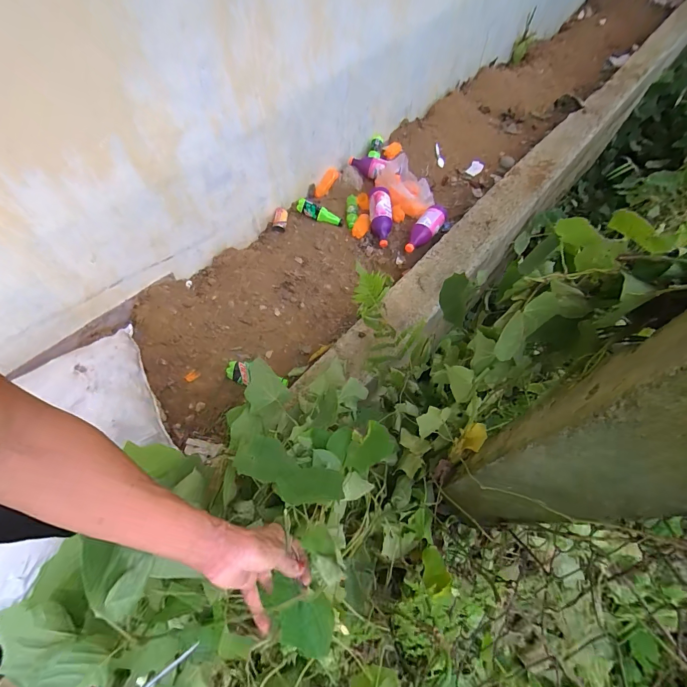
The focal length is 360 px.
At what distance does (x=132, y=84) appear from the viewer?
815 mm

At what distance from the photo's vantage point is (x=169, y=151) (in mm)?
973

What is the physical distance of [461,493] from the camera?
0.606 meters

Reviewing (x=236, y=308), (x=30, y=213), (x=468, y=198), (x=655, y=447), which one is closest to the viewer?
(x=655, y=447)

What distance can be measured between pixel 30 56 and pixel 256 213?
772mm

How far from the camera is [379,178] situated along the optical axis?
1.499m

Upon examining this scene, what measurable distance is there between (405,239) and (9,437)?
131.1cm

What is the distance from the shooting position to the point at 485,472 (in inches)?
19.08

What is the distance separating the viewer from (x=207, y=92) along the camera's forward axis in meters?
1.022

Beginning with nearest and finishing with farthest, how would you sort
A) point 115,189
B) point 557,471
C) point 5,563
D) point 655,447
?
point 655,447 → point 557,471 → point 5,563 → point 115,189

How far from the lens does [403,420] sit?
792 mm

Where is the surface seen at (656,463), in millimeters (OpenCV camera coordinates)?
(230, 88, 262)

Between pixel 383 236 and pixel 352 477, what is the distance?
1086mm

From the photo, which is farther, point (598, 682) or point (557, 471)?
point (598, 682)

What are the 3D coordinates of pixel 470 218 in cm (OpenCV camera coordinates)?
(46.7, -45.9, 130.6)

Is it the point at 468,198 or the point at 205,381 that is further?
the point at 468,198

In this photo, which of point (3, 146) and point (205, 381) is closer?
point (3, 146)

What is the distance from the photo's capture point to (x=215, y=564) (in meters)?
0.333

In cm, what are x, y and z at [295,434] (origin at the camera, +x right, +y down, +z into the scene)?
(-8.2, 15.6, 61.1)

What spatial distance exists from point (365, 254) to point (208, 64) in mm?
748

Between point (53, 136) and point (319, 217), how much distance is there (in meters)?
0.874

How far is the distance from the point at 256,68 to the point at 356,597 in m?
1.359

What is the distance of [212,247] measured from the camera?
4.273ft
